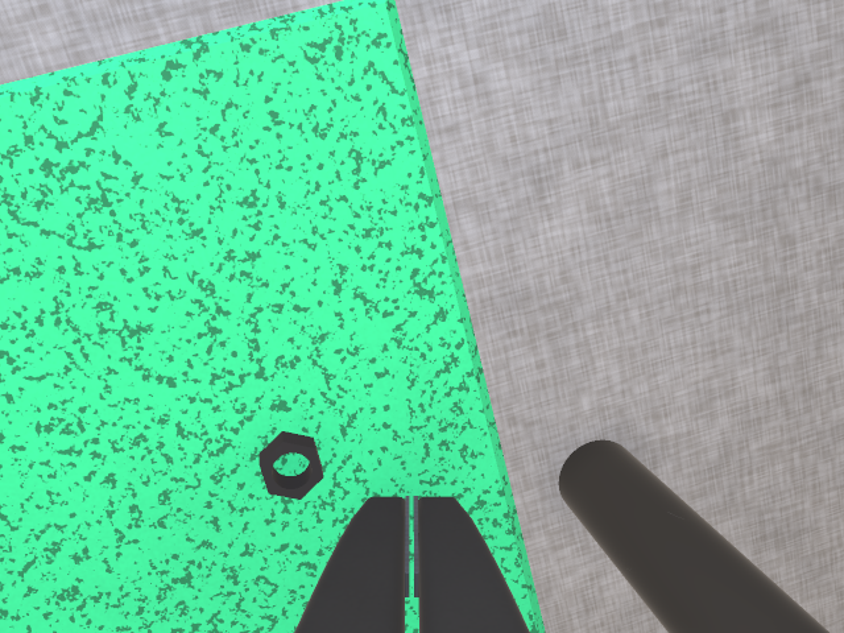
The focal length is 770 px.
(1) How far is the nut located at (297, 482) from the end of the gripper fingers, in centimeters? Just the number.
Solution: 2.1
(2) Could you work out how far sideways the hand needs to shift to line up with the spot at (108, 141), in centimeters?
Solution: left by 4.6
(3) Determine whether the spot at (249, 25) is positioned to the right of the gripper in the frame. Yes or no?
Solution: No
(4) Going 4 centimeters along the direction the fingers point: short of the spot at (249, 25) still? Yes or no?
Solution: No
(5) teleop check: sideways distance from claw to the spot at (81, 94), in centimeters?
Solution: left by 4.9
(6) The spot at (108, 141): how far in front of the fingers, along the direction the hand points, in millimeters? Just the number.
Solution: 8
